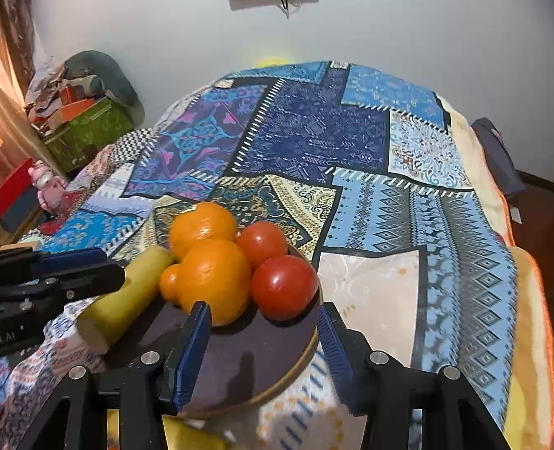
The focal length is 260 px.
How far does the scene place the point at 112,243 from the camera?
0.283 metres

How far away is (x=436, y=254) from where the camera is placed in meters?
0.176

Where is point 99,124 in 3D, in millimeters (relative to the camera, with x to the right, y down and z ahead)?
(-1012, -617, 1147)

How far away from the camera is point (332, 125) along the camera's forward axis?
364 mm

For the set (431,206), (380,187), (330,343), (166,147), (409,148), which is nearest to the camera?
(330,343)

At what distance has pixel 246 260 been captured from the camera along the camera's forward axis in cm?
18.2

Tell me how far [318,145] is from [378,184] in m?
0.104

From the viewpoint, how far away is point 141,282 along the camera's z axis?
0.614 feet

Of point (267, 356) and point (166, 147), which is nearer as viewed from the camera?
point (267, 356)

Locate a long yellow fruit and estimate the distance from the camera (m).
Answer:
[125,300], 0.168 m

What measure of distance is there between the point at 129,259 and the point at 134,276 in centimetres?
7.9

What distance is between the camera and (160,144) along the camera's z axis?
0.423 meters

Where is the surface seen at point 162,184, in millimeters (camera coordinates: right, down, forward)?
(-180, -68, 377)

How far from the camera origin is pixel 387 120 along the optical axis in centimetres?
34.7

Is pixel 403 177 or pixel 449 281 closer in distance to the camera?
pixel 449 281

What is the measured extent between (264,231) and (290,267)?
0.046 metres

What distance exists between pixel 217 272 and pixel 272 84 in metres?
0.411

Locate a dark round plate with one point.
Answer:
(253, 366)

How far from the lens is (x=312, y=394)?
0.463 feet

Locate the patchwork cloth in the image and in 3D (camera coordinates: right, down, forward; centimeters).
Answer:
[353, 138], at (10.8, -12.3, 33.9)
